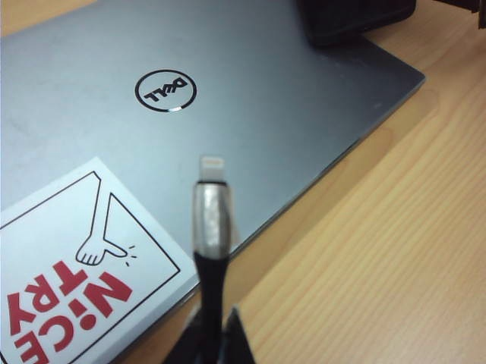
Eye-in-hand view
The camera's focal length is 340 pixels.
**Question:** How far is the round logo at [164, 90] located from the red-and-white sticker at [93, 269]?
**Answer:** approx 125mm

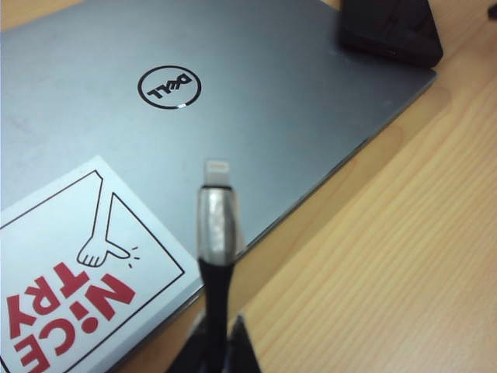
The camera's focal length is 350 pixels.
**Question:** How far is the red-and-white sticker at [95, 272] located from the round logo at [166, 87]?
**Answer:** approx 125mm

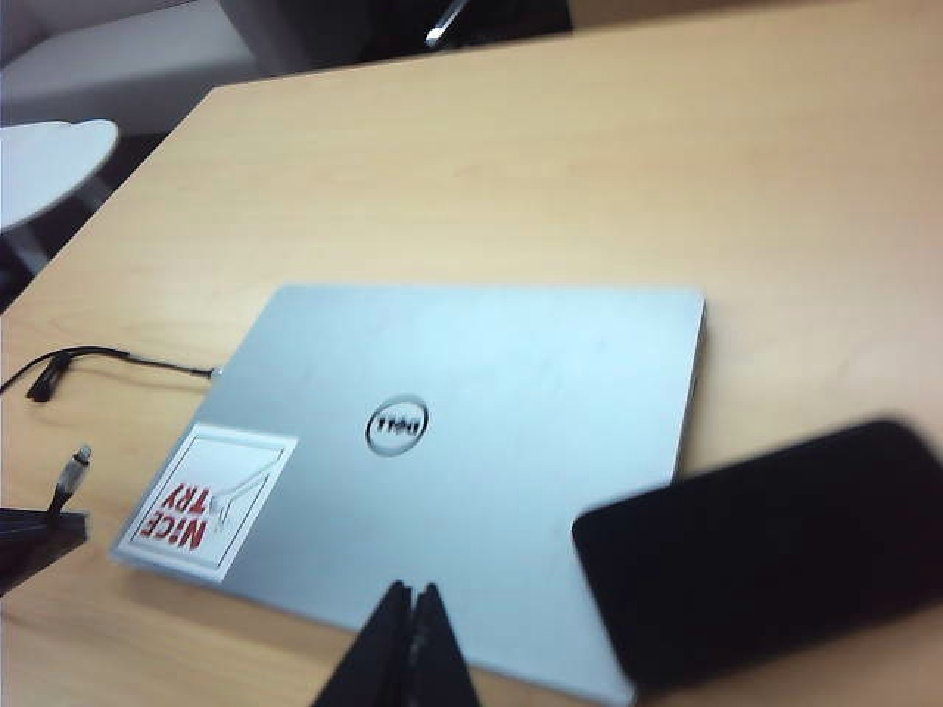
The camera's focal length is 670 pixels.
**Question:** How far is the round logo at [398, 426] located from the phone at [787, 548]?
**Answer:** approx 213mm

